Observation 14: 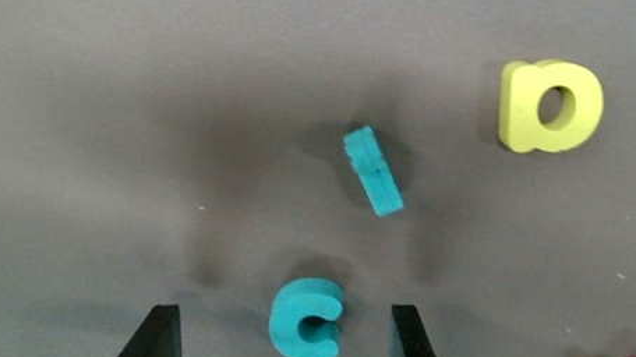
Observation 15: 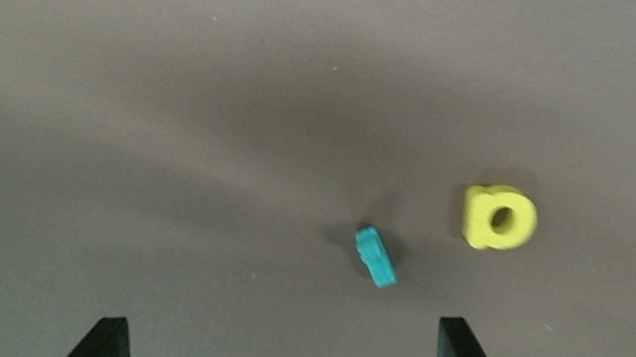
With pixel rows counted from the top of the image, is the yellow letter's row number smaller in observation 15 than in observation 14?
no
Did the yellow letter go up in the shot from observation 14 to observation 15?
no
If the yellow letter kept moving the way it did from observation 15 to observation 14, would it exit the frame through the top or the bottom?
the top
